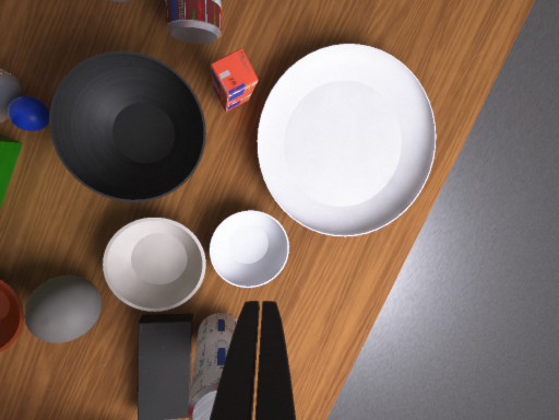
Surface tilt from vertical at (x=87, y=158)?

33°.

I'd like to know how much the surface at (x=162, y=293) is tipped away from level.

43°.

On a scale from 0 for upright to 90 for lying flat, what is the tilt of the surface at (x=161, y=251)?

90°.

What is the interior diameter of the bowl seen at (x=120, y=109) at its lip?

12.9 centimetres.

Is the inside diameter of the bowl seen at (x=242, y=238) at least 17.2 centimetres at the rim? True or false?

False.

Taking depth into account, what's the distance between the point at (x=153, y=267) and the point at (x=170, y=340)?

8.7 centimetres.

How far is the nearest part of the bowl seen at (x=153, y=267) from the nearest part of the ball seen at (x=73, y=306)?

1.2 centimetres.

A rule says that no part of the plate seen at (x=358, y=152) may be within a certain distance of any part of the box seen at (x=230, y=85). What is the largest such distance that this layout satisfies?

1.8 centimetres.

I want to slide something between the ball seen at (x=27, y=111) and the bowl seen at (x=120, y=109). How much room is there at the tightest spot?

3.1 centimetres.

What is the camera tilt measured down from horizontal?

76°.

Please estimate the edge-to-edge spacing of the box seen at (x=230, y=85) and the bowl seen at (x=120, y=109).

2.1 centimetres.

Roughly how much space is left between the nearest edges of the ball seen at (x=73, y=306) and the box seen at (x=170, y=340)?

4.0 centimetres.

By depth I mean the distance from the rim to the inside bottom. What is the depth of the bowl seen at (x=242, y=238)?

2.3 centimetres.

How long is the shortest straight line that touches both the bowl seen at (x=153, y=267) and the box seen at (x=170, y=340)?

1.8 centimetres.

